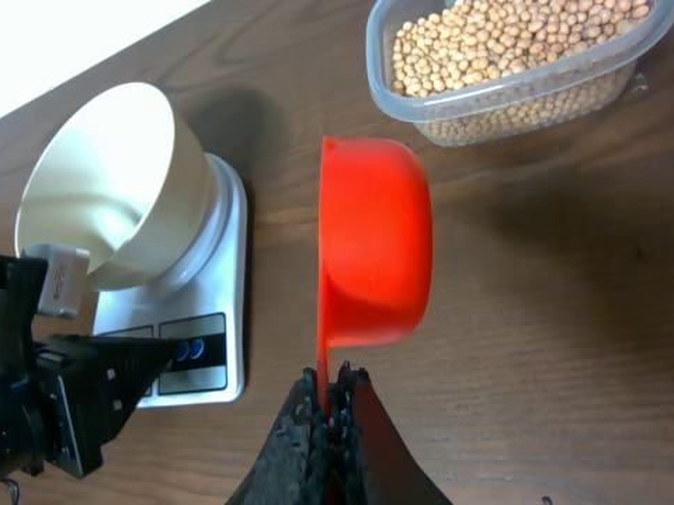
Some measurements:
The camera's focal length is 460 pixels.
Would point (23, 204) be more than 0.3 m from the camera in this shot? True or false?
True.
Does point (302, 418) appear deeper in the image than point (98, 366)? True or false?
False.
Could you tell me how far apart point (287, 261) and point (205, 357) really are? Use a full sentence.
A string stretched from point (287, 261) to point (205, 357) would measure 0.092 m.
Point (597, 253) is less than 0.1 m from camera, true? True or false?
False.
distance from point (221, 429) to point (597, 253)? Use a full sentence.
From point (221, 429) to point (597, 253) it is 0.267 m.
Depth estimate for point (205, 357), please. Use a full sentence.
In this image, the depth of point (205, 357) is roughly 0.328 m.
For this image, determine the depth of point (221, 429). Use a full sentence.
Point (221, 429) has a depth from the camera of 0.321 m.
